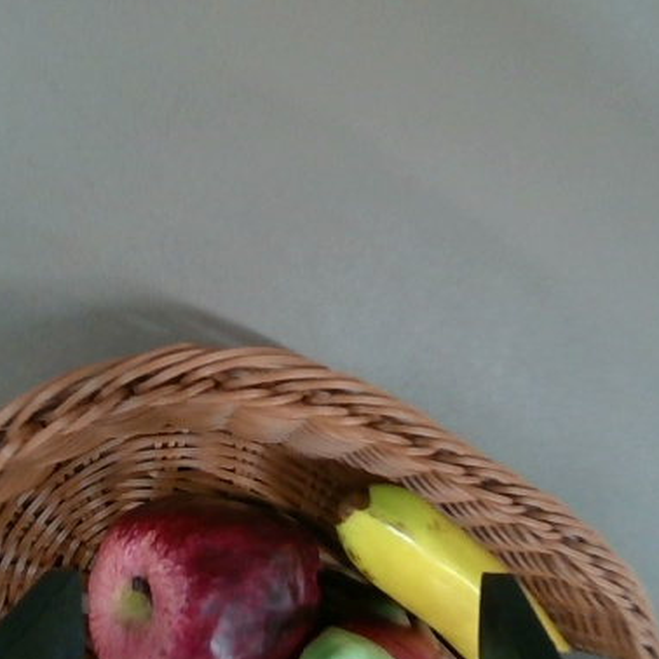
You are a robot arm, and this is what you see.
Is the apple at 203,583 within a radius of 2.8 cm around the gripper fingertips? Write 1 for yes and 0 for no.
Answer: 0
